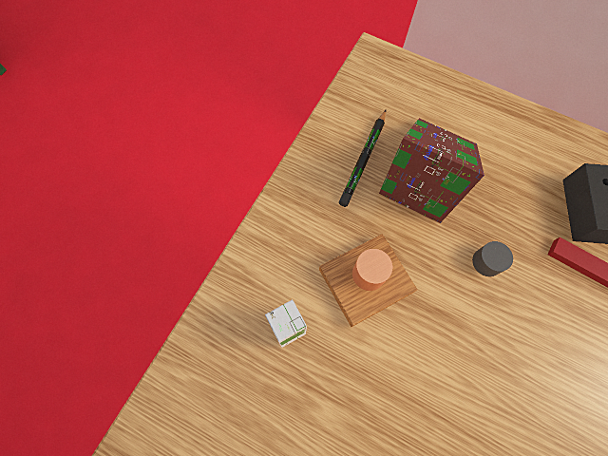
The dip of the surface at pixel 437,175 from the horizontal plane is 90 deg.
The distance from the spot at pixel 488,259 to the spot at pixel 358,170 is 15 cm.
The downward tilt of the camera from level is 70 deg.
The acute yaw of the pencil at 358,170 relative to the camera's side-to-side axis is 66 deg.
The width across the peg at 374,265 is 3 cm.
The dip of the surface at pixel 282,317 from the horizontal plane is 0 deg.
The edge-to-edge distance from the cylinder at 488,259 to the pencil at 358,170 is 13 cm.
